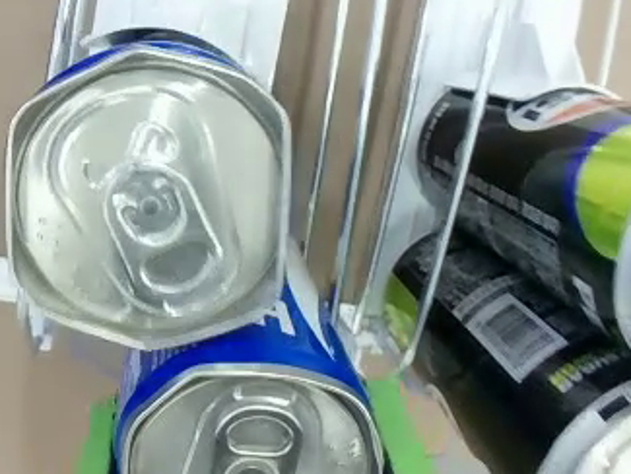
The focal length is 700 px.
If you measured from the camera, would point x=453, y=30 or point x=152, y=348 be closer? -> point x=152, y=348
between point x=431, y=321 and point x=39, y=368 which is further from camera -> point x=39, y=368
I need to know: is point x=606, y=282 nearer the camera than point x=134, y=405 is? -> no
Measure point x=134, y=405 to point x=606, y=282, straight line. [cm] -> 10.0
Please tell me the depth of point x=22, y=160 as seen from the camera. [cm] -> 10.3
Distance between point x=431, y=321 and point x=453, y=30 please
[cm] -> 10.9
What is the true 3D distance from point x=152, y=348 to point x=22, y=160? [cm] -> 3.7
